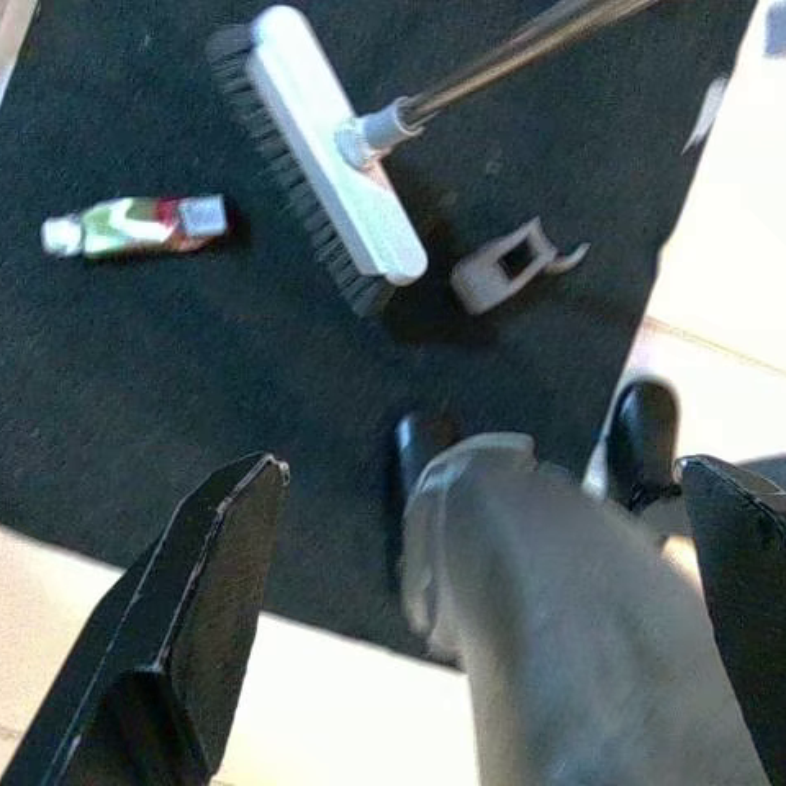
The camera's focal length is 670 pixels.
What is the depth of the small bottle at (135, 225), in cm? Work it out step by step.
Actual span ~ 16.5 cm
Edge pixels: (41, 232), (227, 219)
Span in pixels = sqrt((227 - 41)**2 + (232 - 219)**2) = 186 px
Distance from the camera = focal length * actual span / span in pixels = 670 * 16.5 / 186 = 59.4 cm
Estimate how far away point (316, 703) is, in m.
0.674
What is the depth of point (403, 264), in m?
0.525
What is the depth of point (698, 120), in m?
0.687
